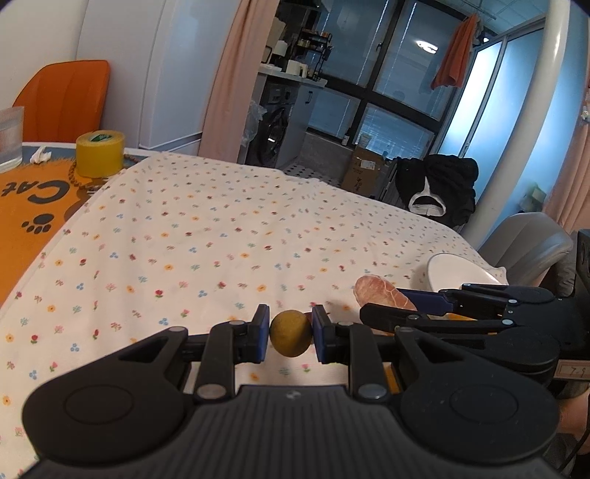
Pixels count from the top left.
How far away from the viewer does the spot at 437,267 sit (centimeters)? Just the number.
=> 32.1
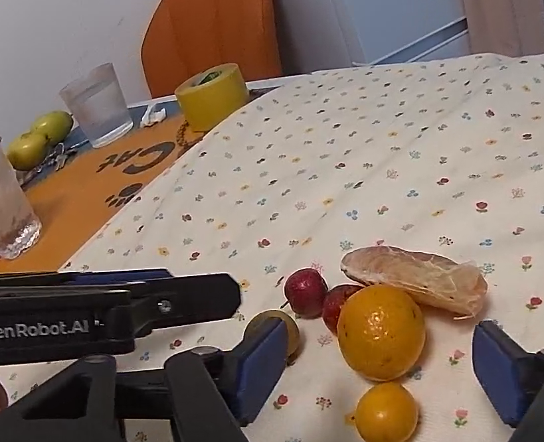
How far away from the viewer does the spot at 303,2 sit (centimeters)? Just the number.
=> 102.1
